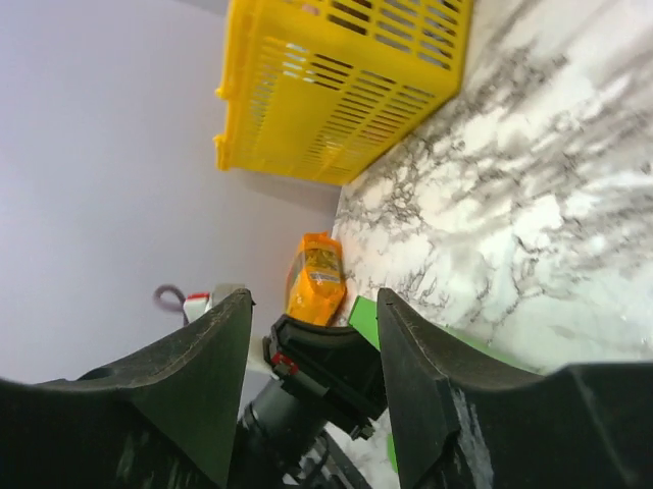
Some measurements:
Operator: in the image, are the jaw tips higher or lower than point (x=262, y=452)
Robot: higher
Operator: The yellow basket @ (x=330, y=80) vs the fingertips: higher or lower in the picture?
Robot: higher
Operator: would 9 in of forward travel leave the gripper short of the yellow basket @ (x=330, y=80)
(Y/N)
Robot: Y
